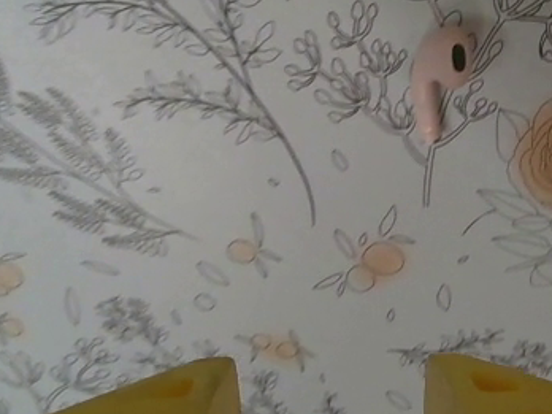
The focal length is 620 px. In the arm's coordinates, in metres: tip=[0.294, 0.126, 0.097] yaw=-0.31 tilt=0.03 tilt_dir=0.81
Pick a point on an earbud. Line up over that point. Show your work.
Earbud: at (444, 57)
Where the gripper would land: (322, 154)
Offset right in the picture ≈ 0.032 m
Offset up in the picture ≈ 0.029 m
Picture right, in the arm's axes = (cos(yaw), sin(yaw)) = (cos(-0.31), sin(-0.31)) = (0.952, -0.305)
Picture up, in the arm's axes = (-sin(yaw), cos(yaw)) = (0.305, 0.952)
Move = offset right × picture right + offset up × picture up = 0.032 × (0.952, -0.305) + 0.029 × (0.305, 0.952) = (0.039, 0.018) m
New position = tip + move = (0.294, 0.126) + (0.039, 0.018) = (0.333, 0.144) m
Distance to move = √(0.039² + 0.018²) = 0.043 m
Lined up before the move (within 0.02 m)? 0.043 ≥ 0.02, so no
